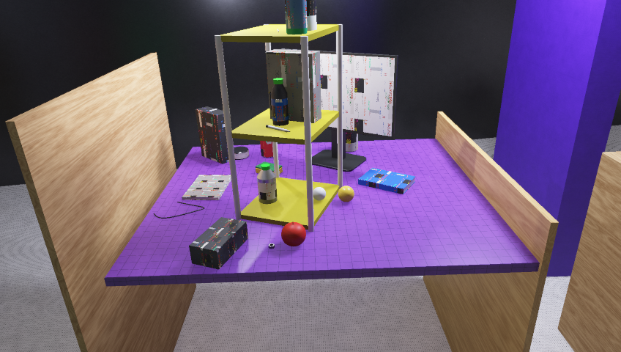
Q1. Compute the depth of the ball near (346, 193) in camera coordinates. Measure in meters.
A1. 1.50 m

Q2. Distance of the book near (387, 180) relative to the ball near (346, 193) in meters?
A2. 0.21 m

Q3. Is the bottle near (279, 103) more in the foreground than the book near (387, 180)?
A3. yes

Q4. distance from camera to the spot at pixel (262, 150) in meters?
A4. 1.93 m

